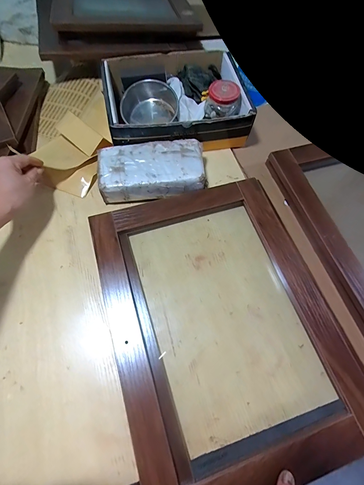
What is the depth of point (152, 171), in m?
0.485
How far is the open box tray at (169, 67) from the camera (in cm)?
56.6
